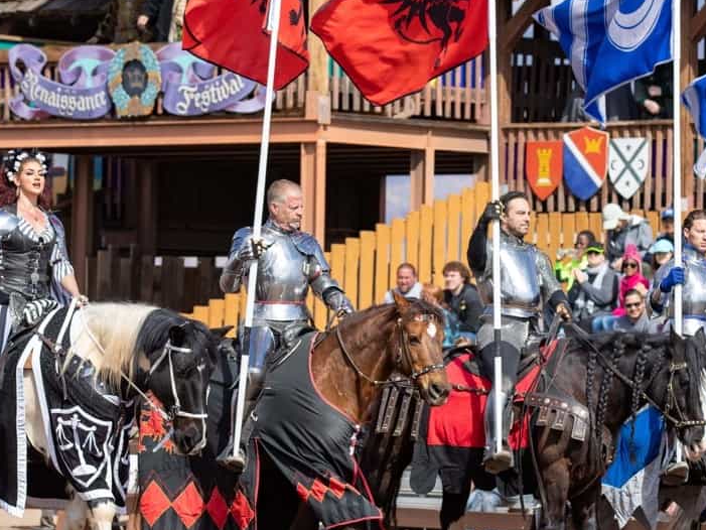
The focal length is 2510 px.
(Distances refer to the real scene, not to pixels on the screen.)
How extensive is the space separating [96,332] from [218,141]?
11.7m

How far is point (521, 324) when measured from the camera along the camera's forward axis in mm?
15641

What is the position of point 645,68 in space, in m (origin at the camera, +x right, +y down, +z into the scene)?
(1.93, -1.30, 16.49)

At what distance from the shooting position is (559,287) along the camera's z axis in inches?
625

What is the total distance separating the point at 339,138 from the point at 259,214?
32.8 feet

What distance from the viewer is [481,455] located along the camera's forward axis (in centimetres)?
1543

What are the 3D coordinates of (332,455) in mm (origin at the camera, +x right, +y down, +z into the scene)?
(-117, 1123, 14834)

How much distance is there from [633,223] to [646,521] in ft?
24.1

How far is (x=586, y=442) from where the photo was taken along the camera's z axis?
1511 cm

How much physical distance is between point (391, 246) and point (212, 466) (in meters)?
9.89

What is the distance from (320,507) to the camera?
14.8 m

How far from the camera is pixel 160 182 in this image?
31212mm

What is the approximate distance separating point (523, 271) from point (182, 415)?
245 centimetres

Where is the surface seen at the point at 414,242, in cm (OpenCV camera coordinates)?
(61, -23, 2513)

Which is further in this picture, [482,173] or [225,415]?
[482,173]

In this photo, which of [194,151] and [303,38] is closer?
[303,38]

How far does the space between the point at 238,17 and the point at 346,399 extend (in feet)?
10.4

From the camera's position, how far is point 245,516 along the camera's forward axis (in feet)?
50.1

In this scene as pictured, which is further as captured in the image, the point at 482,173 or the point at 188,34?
the point at 482,173

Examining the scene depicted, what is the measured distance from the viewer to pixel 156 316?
1472 cm

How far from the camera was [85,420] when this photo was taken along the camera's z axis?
48.4ft
